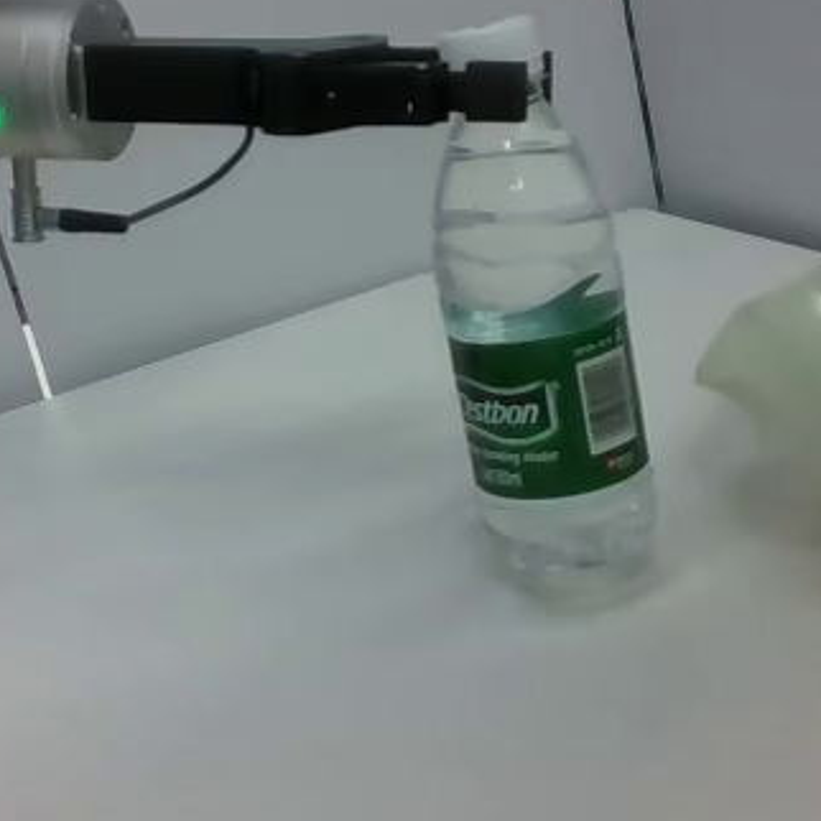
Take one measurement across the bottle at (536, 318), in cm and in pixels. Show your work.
True size ≈ 19.3 cm
Opposite edges: (485, 28), (587, 603)
Size in pixels = √((587 - 485)² + (603 - 28)²) = 584 px
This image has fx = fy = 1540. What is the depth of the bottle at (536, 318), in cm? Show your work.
Distance = focal length × true size / size in pixels = 1540 × 19.3 / 584 = 50.9 cm
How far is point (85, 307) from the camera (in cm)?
88.9
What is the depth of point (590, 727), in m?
0.446
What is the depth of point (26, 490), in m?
0.744
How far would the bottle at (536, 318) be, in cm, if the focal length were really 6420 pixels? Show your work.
Distance = focal length × true size / size in pixels = 6420 × 19.3 / 584 = 212.2 cm
